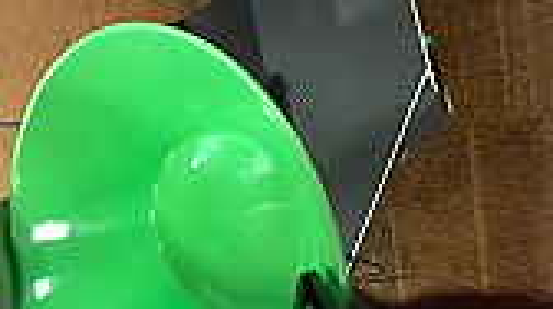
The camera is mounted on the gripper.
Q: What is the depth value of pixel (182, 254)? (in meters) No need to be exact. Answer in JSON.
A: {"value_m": 0.18}
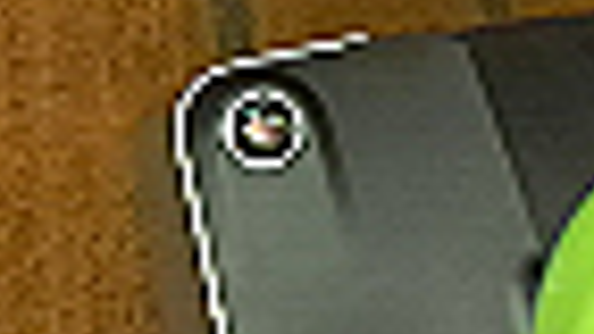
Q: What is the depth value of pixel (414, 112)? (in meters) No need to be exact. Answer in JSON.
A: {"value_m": 0.53}
